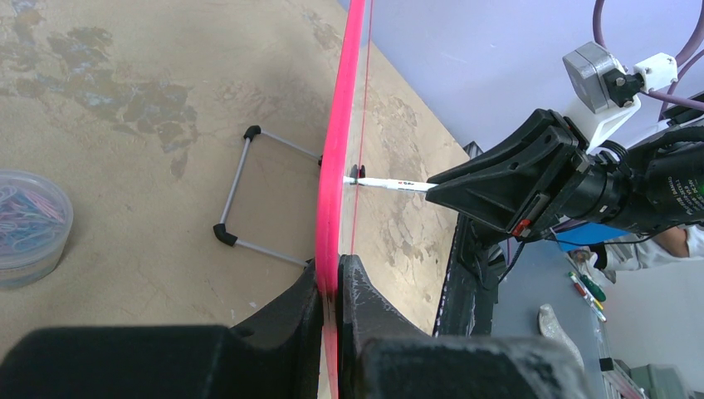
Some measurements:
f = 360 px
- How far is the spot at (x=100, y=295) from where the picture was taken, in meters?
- around 0.257 meters
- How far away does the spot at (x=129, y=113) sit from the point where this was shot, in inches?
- around 13.0 inches
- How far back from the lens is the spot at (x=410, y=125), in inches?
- around 28.0 inches
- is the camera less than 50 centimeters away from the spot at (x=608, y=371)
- nope
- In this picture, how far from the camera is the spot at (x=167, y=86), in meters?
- around 0.372 meters
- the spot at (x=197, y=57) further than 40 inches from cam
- nope
